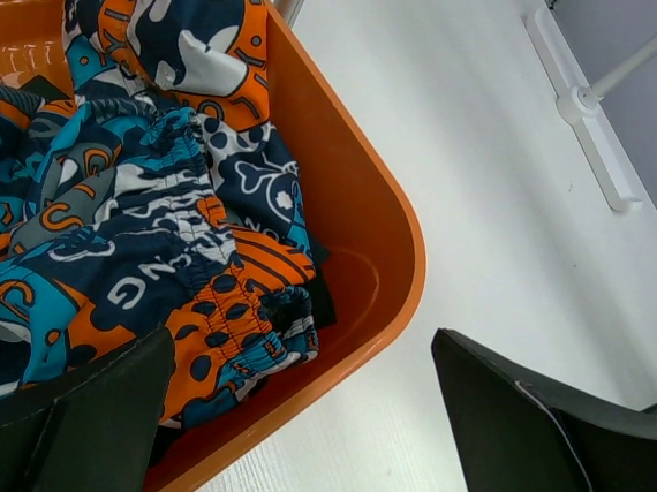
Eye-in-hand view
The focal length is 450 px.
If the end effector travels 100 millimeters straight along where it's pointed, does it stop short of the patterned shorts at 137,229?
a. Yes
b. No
b.
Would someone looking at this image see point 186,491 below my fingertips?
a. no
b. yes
b.
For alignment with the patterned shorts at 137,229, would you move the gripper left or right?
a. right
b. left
b.
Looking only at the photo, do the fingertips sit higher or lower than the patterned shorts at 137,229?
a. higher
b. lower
b.
